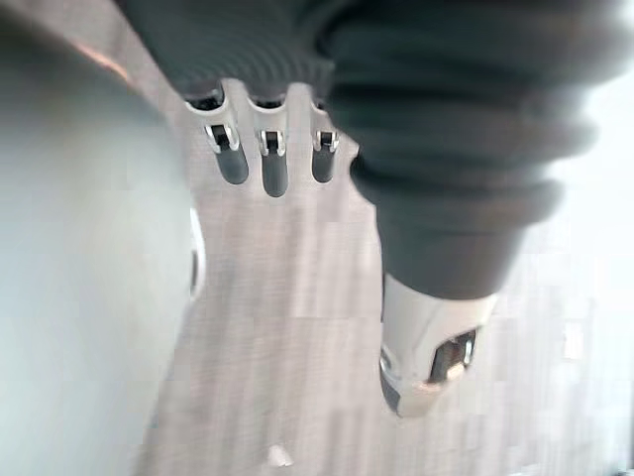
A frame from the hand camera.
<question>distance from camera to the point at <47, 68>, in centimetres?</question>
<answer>9.2 cm.</answer>
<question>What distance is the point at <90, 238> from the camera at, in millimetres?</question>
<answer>69 mm.</answer>
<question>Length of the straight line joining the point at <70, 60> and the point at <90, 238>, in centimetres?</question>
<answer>8.3 cm.</answer>
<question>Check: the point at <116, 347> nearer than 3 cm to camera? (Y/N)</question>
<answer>N.</answer>
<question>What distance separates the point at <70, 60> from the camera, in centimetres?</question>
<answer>10.6 cm.</answer>
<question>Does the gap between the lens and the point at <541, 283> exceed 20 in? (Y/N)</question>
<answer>Y.</answer>
